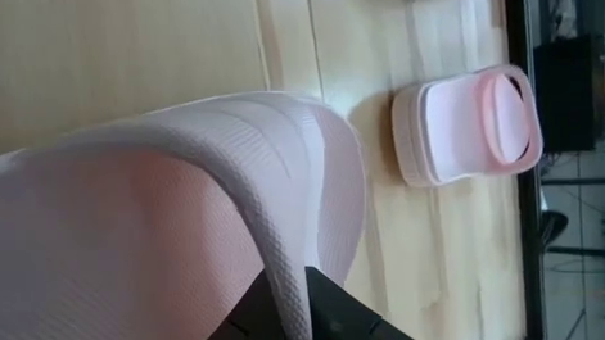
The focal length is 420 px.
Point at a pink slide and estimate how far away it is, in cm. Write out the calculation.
Pixel: (465, 119)
Edges: (455, 77), (475, 175)
Size in the image = sqrt((475 - 455)**2 + (175 - 77)**2) = 100 px
Physical size ~ 8.5 cm
Depth = focal length * physical size / size in the image = 420 * 8.5 / 100 = 35.7 cm
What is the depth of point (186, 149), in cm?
8.4
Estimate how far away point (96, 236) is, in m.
0.143
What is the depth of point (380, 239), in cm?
30.4
